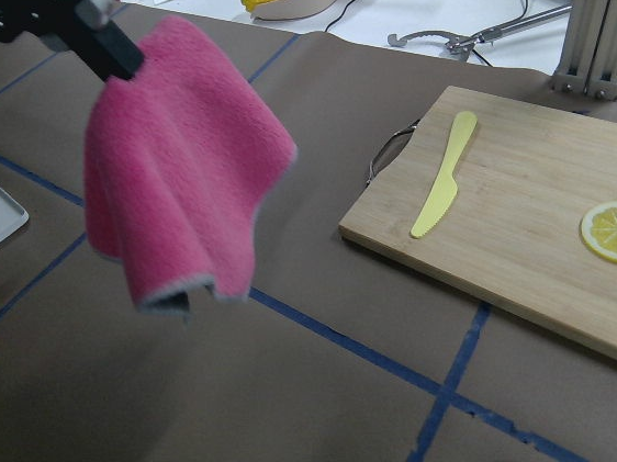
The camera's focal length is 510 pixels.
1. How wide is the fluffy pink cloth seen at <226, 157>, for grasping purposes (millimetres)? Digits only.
117
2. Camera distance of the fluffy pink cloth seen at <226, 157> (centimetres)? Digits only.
33.2
